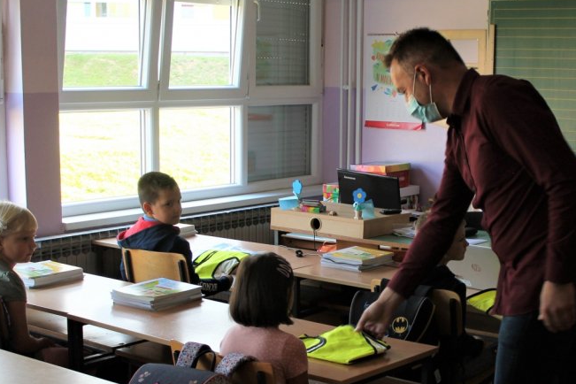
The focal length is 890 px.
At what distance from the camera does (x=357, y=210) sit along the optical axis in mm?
4959

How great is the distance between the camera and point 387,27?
6.53 m

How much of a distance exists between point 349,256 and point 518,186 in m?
2.33

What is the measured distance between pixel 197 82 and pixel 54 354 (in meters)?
2.95

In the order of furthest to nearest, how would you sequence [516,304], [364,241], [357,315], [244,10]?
[244,10] → [364,241] → [357,315] → [516,304]

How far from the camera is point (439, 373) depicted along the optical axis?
3459mm

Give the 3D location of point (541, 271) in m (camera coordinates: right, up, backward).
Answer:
(0.64, -0.20, -2.24)

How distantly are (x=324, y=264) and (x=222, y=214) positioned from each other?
157 cm

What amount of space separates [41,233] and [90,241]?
0.96 ft

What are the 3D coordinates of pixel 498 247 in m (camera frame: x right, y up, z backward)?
(0.56, -0.15, -2.35)

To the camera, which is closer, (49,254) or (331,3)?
(49,254)

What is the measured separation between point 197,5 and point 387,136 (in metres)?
1.69

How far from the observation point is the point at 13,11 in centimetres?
492

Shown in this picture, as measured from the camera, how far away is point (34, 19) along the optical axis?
16.3 feet

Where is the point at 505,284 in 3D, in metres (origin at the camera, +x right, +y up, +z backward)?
(0.58, -0.24, -2.34)

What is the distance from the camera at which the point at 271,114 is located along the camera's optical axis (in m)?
6.80

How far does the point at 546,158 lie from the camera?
6.88 ft

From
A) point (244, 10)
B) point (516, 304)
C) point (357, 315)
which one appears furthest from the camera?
point (244, 10)

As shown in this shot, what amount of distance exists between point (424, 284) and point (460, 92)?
4.65ft

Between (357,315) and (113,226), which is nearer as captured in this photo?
(357,315)

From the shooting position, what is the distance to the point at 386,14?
653 cm

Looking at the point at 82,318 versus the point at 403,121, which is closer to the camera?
the point at 82,318

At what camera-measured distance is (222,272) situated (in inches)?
184
